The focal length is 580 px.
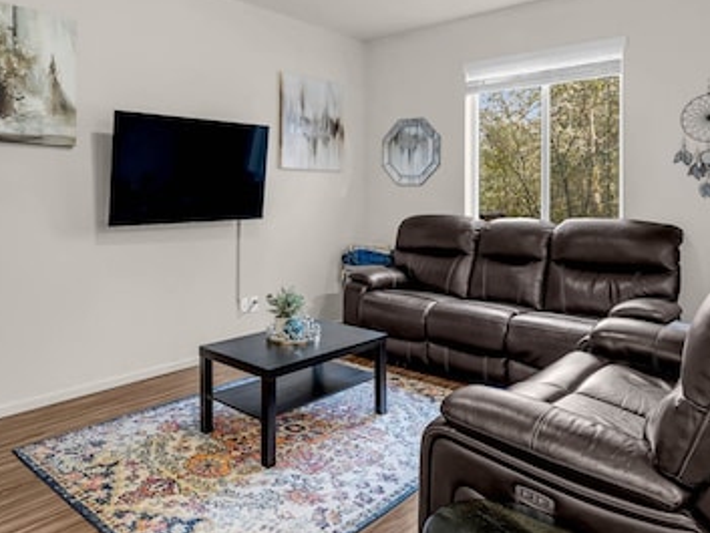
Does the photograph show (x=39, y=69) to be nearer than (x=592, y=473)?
No

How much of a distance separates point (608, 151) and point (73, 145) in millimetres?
3603

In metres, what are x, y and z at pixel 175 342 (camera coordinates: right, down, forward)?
(-1.23, 0.51, 3.91)

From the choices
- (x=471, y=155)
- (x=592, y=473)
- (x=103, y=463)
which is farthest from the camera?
(x=471, y=155)

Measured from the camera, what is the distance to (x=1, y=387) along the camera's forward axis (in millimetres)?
3047

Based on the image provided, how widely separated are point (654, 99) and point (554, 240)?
1.13m

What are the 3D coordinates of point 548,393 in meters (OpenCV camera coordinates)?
(0.70, 0.45, 2.25)

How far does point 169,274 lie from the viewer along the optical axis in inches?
150

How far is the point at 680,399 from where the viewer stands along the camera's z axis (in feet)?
4.70

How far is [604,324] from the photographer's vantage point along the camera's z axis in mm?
2810

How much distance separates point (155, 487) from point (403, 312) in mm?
2059

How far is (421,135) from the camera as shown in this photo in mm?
5005

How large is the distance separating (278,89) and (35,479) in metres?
3.13

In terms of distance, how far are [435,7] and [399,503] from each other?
11.5ft

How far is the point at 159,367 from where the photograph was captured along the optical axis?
3822 millimetres

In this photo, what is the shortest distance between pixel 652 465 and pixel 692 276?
2.83 meters

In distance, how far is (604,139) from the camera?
13.9 ft

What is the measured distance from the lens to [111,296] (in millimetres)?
3512

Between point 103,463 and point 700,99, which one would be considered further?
point 700,99

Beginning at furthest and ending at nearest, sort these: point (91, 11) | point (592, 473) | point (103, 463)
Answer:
point (91, 11), point (103, 463), point (592, 473)

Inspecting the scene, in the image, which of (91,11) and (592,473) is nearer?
(592,473)

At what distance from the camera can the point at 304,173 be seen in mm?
4745

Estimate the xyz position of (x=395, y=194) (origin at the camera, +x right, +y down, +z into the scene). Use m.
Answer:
(0.35, -0.67, 5.23)
